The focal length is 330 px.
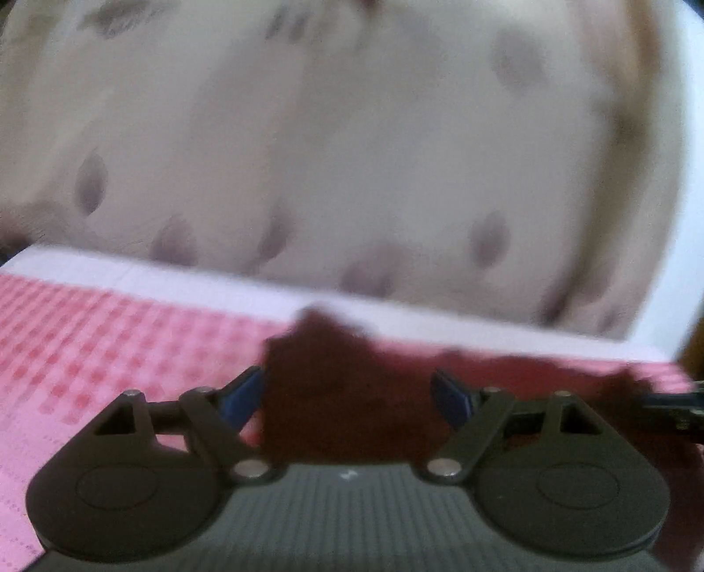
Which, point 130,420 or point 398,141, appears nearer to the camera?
point 130,420

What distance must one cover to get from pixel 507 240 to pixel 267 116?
12.34 inches

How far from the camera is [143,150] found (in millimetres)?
280

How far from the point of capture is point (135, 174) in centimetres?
29.2

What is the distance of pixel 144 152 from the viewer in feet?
0.921

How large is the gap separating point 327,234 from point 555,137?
1.005 ft

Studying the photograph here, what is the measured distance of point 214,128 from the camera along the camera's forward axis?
0.904 ft

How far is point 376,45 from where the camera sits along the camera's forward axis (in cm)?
24.4

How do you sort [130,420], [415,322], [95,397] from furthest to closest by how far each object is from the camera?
[415,322], [95,397], [130,420]

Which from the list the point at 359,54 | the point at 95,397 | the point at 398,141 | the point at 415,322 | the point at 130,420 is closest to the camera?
the point at 130,420

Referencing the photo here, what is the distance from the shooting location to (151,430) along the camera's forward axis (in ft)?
0.219

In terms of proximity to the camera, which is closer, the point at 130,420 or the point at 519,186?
the point at 130,420

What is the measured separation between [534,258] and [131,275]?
51.0 centimetres

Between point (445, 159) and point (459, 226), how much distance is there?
82 mm

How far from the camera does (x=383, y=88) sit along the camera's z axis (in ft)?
0.886

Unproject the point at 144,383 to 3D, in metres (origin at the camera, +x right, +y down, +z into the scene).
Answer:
(-0.152, 0.069, 0.200)

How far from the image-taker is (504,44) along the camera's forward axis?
24.2 centimetres

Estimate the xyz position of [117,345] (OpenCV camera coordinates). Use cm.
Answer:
(-19.6, 4.6, 22.2)

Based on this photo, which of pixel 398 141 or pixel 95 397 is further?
pixel 398 141

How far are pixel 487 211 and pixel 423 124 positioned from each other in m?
0.129

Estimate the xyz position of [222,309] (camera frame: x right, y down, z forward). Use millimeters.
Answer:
(-124, 18, 306)

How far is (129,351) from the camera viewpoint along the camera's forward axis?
0.221m

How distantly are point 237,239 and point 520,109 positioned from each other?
0.353m
